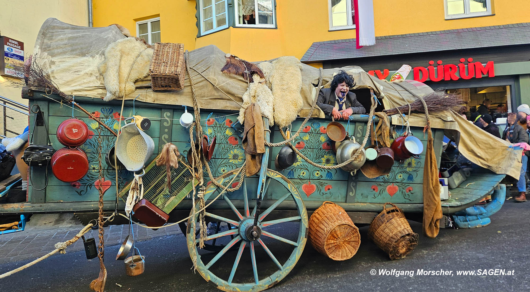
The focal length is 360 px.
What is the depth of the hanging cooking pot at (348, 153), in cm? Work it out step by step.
Edges: (339, 144), (360, 167)
Real span: about 30.8 cm
Apparent span = sqrt((360 - 339)^2 + (167 - 144)^2) = 31 px
Distance from the camera = focal length * real span / apparent span = 360 * 30.8 / 31 = 357.7 cm
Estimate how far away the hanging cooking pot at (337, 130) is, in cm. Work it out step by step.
Edges: (336, 121), (336, 141)
Real span: about 20.3 cm
Apparent span = 141 - 121 = 20 px
Distance from the camera = focal length * real span / apparent span = 360 * 20.3 / 20 = 365.4 cm
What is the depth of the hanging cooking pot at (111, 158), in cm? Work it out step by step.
Edges: (112, 146), (125, 169)
Real span: about 23.3 cm
Apparent span = sqrt((125 - 112)^2 + (169 - 146)^2) = 26 px
Distance from the camera = focal length * real span / apparent span = 360 * 23.3 / 26 = 322.6 cm
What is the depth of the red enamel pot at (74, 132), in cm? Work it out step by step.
Edges: (56, 133), (88, 133)
Real span: about 26.2 cm
Apparent span = 88 - 56 = 32 px
Distance from the camera = focal length * real span / apparent span = 360 * 26.2 / 32 = 294.8 cm
